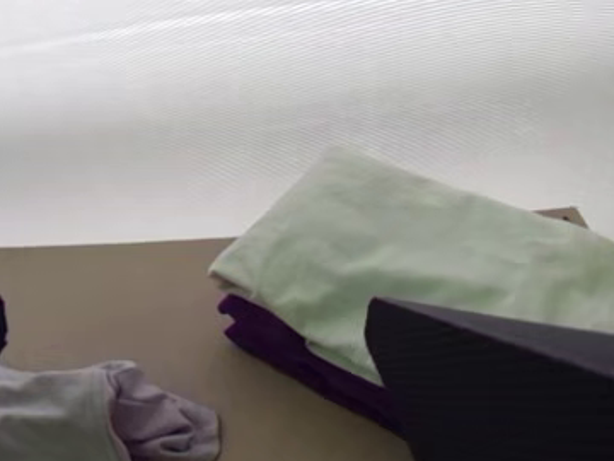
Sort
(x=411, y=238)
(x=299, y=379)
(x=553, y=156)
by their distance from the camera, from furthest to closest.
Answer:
(x=553, y=156), (x=299, y=379), (x=411, y=238)

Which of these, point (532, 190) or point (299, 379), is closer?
point (299, 379)

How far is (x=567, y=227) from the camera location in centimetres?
36.9

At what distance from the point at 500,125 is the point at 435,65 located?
0.110 metres

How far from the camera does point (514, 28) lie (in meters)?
0.559

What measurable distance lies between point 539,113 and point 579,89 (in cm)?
5.7

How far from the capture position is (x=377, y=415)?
1.326ft

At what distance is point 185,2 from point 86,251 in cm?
28.0

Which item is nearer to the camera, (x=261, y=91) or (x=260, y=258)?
(x=260, y=258)

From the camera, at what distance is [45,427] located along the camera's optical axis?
14.13 inches

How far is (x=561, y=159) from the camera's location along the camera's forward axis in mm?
661

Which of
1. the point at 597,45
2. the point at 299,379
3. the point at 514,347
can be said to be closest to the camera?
the point at 514,347

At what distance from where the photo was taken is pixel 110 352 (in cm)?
48.0

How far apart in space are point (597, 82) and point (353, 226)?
0.387 meters

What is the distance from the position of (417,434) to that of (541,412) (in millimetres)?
34

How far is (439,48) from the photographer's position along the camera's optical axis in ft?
1.863

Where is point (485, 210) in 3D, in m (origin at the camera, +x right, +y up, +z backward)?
(0.126, 0.011, -0.401)

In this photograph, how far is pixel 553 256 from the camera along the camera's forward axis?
35.1cm

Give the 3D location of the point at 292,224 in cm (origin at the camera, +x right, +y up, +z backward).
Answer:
(-1.1, 0.5, -44.7)

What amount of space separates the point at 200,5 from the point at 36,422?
1.296 feet

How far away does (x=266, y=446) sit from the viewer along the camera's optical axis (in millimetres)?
405

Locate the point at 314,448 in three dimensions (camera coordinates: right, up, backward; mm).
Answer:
(10, -156, -401)

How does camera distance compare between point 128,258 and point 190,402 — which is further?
point 128,258
